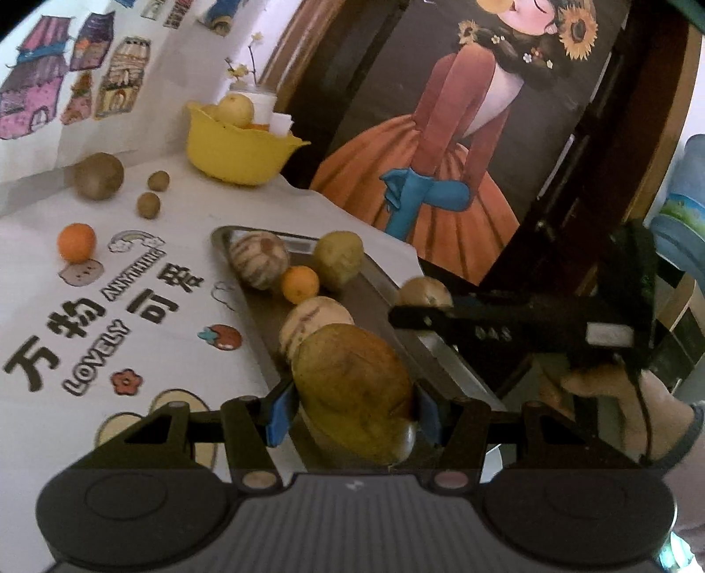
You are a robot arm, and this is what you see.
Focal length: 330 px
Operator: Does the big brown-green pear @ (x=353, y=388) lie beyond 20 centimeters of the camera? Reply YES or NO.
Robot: NO
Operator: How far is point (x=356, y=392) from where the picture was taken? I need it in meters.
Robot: 0.13
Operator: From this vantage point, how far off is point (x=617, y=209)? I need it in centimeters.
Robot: 64
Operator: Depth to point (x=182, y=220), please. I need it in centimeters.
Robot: 31
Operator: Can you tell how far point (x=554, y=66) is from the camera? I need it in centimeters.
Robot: 62
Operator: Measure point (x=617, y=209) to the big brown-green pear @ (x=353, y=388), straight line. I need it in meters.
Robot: 0.93
